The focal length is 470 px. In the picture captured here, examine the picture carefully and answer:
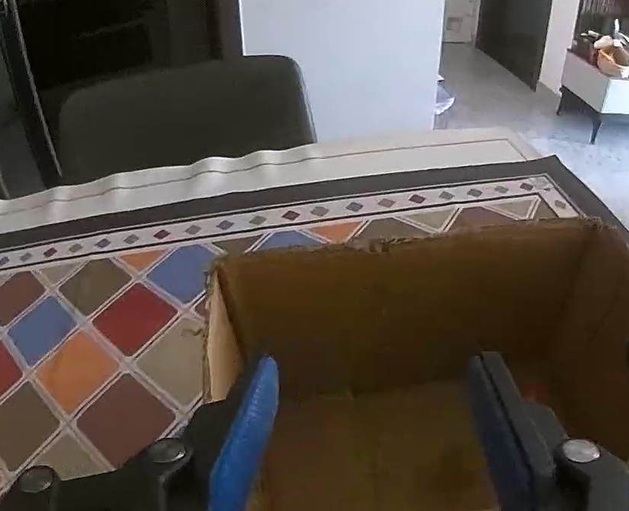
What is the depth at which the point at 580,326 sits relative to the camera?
278 millimetres

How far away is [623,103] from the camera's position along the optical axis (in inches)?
73.89

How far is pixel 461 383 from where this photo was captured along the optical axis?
331 millimetres

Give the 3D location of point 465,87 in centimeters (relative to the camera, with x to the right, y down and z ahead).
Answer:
(89.4, -101.6, 258.1)

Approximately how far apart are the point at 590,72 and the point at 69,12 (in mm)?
3223

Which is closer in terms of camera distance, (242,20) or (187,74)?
(187,74)

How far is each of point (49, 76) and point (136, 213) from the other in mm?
3080

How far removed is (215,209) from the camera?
1.744ft

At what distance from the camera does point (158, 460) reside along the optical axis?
7.8 centimetres

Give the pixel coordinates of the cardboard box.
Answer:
[424,305]

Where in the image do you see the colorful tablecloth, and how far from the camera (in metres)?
(22, 335), 0.398 metres

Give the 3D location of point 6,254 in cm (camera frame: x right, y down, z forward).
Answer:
(-38.9, 0.2, 49.3)

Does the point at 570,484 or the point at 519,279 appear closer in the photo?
the point at 570,484

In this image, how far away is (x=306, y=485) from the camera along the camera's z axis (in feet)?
0.929

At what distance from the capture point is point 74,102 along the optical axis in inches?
22.86

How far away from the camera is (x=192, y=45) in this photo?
136.5 centimetres

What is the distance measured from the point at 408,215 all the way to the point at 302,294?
0.909 ft

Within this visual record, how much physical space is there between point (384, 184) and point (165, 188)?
27.5 cm

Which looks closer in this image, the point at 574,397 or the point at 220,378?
the point at 220,378
